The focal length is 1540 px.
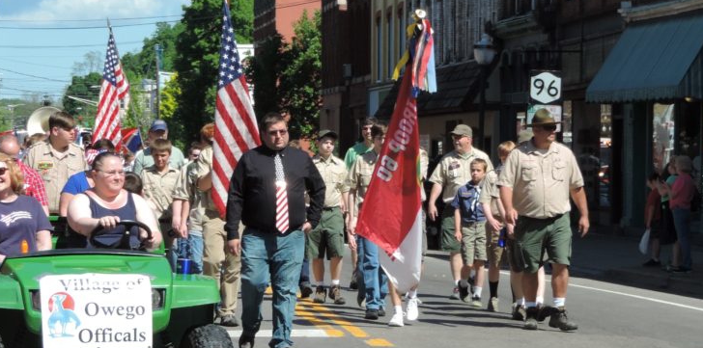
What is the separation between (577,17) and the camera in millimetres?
34026

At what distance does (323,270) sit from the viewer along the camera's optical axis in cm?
1642

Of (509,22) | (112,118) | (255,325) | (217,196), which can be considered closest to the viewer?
(255,325)

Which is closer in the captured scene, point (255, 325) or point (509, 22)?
point (255, 325)

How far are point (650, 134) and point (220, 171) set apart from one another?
710 inches

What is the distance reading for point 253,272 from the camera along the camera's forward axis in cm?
1135

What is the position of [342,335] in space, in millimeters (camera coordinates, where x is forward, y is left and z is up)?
(13041, 78, -1372)

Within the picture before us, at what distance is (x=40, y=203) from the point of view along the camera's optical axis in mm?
9795

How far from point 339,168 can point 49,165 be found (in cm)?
306

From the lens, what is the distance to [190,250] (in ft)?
47.9

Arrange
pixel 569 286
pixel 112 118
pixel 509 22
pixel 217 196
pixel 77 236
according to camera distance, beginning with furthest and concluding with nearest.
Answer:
pixel 509 22
pixel 112 118
pixel 569 286
pixel 217 196
pixel 77 236

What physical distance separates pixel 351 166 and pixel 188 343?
7717 millimetres

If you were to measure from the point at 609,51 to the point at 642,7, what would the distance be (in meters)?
2.23

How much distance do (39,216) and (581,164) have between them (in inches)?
1013

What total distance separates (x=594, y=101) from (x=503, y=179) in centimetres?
1732

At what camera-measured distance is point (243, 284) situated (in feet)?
37.4

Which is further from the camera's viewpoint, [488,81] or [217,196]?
[488,81]

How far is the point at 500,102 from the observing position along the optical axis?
39817mm

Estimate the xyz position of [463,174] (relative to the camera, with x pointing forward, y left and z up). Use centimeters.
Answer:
(1585, -115, -1)

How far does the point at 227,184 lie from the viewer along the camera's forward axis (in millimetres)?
13773

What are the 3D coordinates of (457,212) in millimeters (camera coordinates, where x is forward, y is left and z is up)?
(15799, -1084, -396)

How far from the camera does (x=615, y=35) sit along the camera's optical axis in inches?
1246

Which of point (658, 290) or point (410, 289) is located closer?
point (410, 289)
